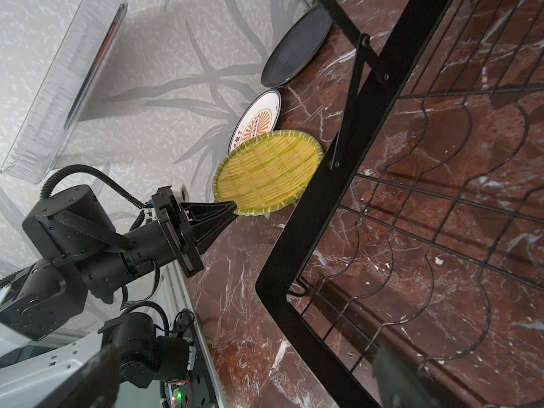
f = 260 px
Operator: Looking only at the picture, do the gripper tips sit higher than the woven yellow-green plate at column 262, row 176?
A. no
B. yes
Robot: A
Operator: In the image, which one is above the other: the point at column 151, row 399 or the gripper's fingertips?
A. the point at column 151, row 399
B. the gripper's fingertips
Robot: B
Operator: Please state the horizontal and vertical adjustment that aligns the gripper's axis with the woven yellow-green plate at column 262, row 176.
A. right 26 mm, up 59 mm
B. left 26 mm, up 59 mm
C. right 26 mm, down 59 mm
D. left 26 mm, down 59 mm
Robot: C
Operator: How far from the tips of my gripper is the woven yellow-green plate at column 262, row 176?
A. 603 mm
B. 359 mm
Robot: B
